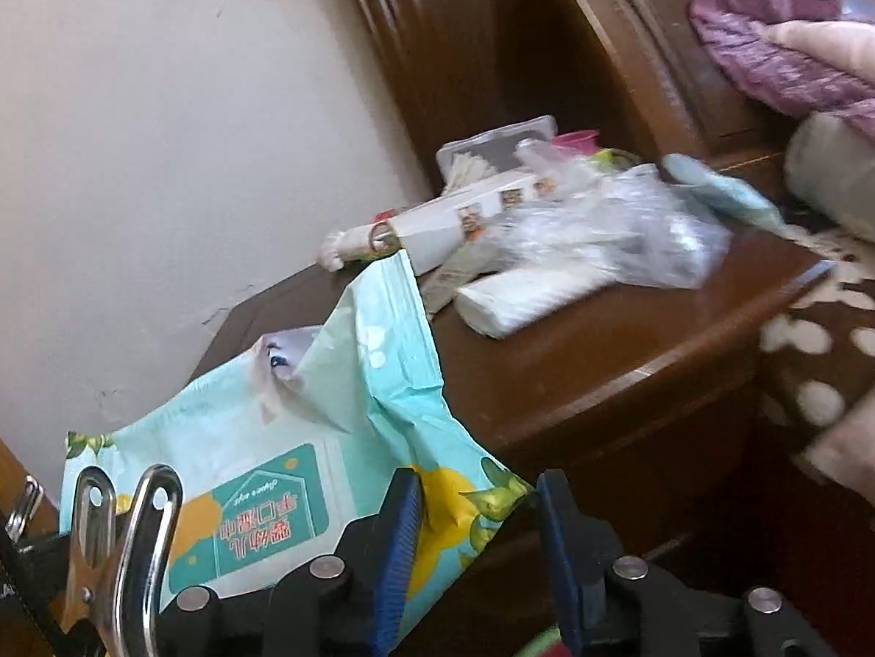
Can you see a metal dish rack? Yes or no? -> No
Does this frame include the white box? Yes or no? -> Yes
